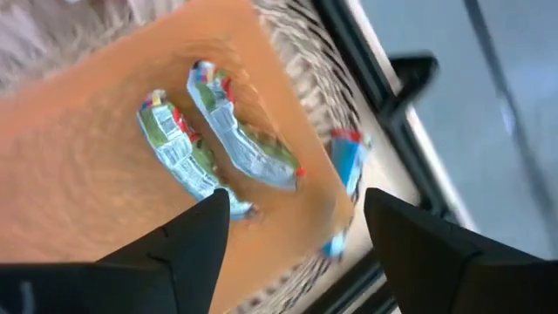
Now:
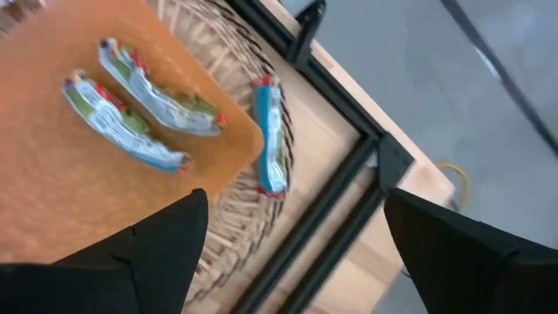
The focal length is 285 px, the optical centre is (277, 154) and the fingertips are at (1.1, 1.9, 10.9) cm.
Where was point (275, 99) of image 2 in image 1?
[360, 161]
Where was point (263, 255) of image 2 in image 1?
[297, 312]
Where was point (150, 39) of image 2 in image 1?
[240, 62]
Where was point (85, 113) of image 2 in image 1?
[156, 144]
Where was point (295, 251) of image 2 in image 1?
[337, 311]
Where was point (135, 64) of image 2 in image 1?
[225, 96]
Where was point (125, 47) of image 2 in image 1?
[219, 74]
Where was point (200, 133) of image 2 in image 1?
[275, 186]
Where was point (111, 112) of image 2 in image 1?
[183, 144]
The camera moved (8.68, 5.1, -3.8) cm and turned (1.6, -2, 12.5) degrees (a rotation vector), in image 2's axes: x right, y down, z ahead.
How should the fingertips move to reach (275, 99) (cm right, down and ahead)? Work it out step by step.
In image 1: (360, 161)
Lens distortion: small
Corrected for the turn = (360, 161) rotated by (-1.6, 2, -12.5) degrees = (371, 150)
Shift in x = 371 − 275 = 96 px
Pixels from centre = 371 − 277 = 94 px
Depth = (focal length × move right − pixels from centre × move ahead) / shift = (285 × 8.68 − 94 × (-3.8)) / 96 = (2473.8 − (-357.2)) / 96 = 2831 / 96 = 29.5 cm
Right of the camera = (x − centre x) × depth / focal length = (275 − 277) × 29.5 / 285 = -0.2 cm
Down from the camera = (y − centre y) × depth / focal length = (99 − 154) × 29.5 / 285 = -5.7 cm
Offset = (right, down, depth) − fingertips = (-0.2, -5.7, 29.5) − (1.1, 1.9, 10.9) = (-1.3, -7.6, 18.6) cm
Between the fingers? no
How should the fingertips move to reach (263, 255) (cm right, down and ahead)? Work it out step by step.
In image 1: (297, 312)
Lens distortion: small
Corrected for the turn = (297, 312) rotated by (-1.6, 2, -12.5) degrees = (343, 314)
Shift in x = 343 − 263 = 80 px
Pixels from centre = 343 − 277 = 66 px
Depth = (focal length × move right − pixels from centre × move ahead) / shift = (285 × 8.68 − 66 × (-3.8)) / 80 = (2473.8 − (-250.8)) / 80 = 2724.6 / 80 = 34.1 cm
Right of the camera = (x − centre x) × depth / focal length = (263 − 277) × 34.1 / 285 = -1.7 cm
Down from the camera = (y − centre y) × depth / focal length = (255 − 154) × 34.1 / 285 = 12.1 cm
Offset = (right, down, depth) − fingertips = (-1.7, 12.1, 34.1) − (1.1, 1.9, 10.9) = (-2.8, 10.2, 23.2) cm
Between the fingers? no
